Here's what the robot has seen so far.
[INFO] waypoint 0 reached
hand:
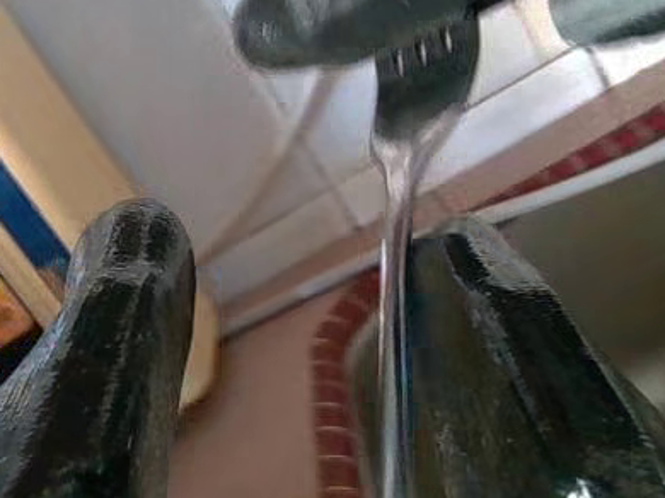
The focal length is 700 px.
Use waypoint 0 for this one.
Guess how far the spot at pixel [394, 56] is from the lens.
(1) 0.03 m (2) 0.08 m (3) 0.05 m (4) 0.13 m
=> 4
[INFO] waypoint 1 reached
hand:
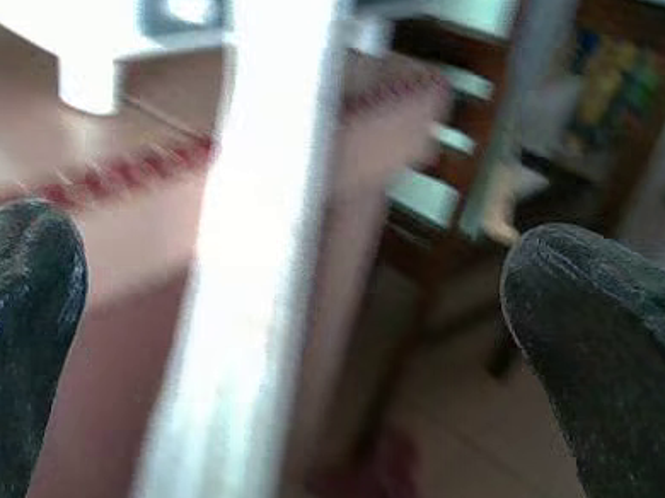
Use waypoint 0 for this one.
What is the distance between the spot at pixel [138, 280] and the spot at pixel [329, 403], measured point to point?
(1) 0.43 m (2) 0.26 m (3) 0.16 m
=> 2
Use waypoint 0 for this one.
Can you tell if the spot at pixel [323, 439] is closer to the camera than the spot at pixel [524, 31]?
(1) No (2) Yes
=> 2
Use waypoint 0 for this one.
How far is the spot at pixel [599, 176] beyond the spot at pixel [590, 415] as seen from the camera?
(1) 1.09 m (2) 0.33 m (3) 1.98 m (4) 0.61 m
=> 2
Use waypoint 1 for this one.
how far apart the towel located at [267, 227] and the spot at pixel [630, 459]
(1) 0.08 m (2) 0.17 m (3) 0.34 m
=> 3
